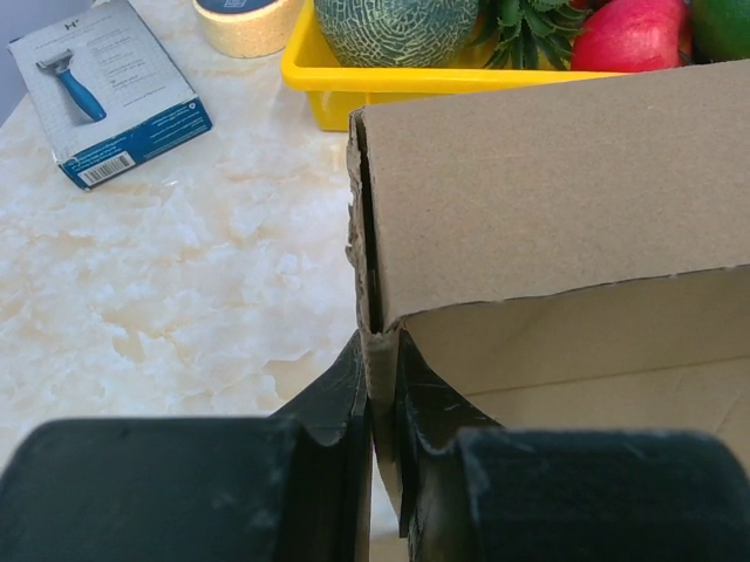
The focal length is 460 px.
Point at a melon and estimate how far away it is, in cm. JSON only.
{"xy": [417, 34], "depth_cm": 30.3}
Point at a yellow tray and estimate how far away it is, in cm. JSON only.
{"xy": [336, 90], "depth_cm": 31.2}
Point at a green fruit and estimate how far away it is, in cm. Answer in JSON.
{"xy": [720, 22], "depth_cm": 26.1}
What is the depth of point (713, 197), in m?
0.085
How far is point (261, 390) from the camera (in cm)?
26.7
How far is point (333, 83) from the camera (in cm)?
30.7
